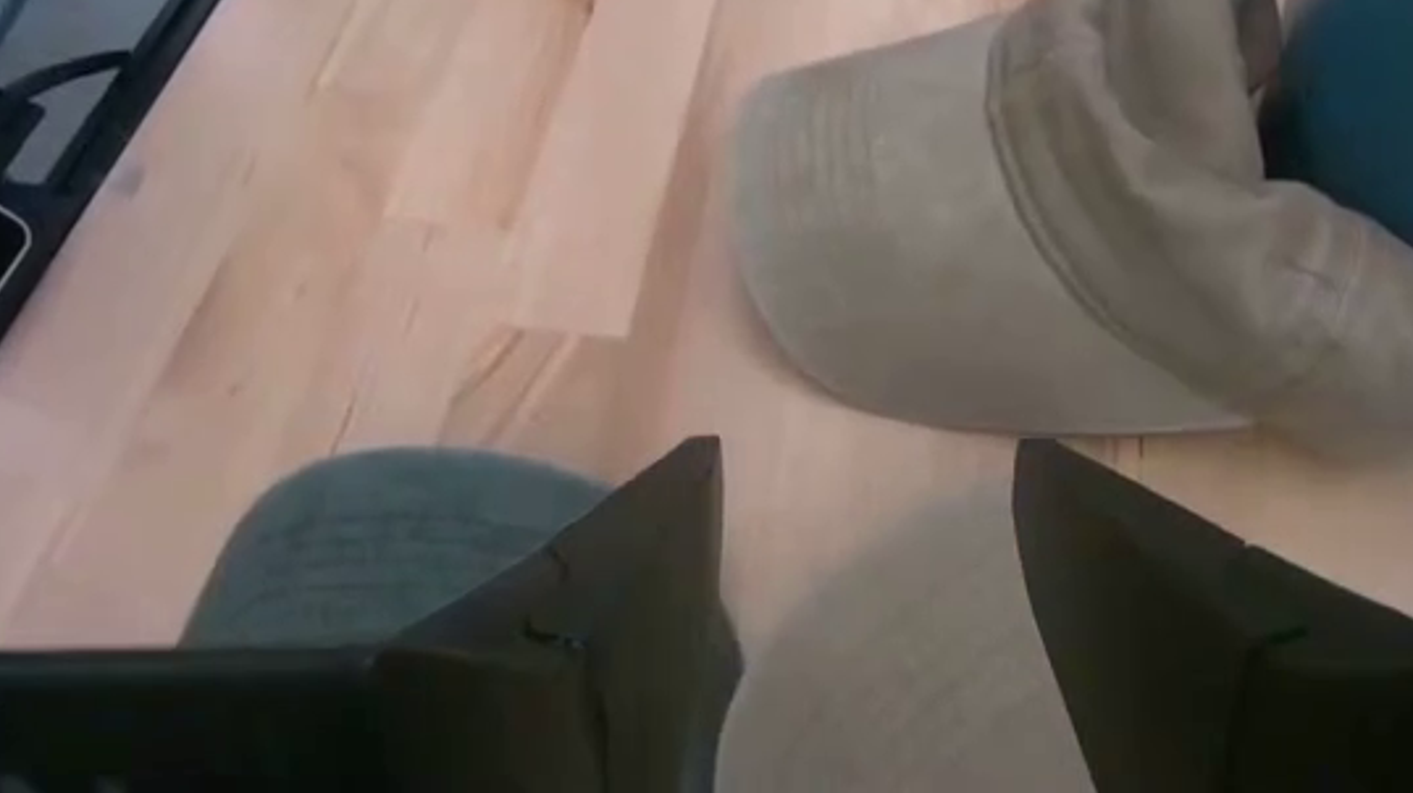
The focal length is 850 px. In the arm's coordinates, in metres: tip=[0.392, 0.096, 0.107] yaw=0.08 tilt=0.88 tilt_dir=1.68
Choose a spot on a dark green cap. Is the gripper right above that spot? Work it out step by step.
Dark green cap: at (384, 547)
Going straight down, the gripper lands at: (868, 598)
Gap right in the picture ≈ -0.104 m
Gap up in the picture ≈ 0.012 m
Picture right, in the arm's axes = (cos(yaw), sin(yaw)) = (cos(0.08), sin(0.08)) = (0.997, 0.080)
Picture up, in the arm's axes = (-sin(yaw), cos(yaw)) = (-0.080, 0.997)
Move = gap right * picture right + gap up * picture up = -0.104 * (0.997, 0.080) + 0.012 * (-0.080, 0.997) = (-0.105, 0.004) m
Goal = tip + move = (0.392, 0.096) + (-0.105, 0.004) = (0.287, 0.100) m
Length of the move = sqrt((-0.105)^2 + 0.004^2) = 0.105 m
Lined up (within 0.02 m)? 0.105 >= 0.02, so no
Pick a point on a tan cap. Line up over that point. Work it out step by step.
Tan cap: at (1067, 245)
Going straight down, the gripper lands at: (868, 598)
Gap right in the picture ≈ 0.053 m
Gap up in the picture ≈ 0.084 m
Picture right, in the arm's axes = (cos(yaw), sin(yaw)) = (cos(0.08), sin(0.08)) = (0.997, 0.080)
Picture up, in the arm's axes = (-sin(yaw), cos(yaw)) = (-0.080, 0.997)
Move = gap right * picture right + gap up * picture up = 0.053 * (0.997, 0.080) + 0.084 * (-0.080, 0.997) = (0.046, 0.088) m
Goal = tip + move = (0.392, 0.096) + (0.046, 0.088) = (0.438, 0.184) m
Length of the move = sqrt(0.046^2 + 0.088^2) = 0.099 m
Lined up to begin with (within 0.02 m)? 0.099 >= 0.02, so no
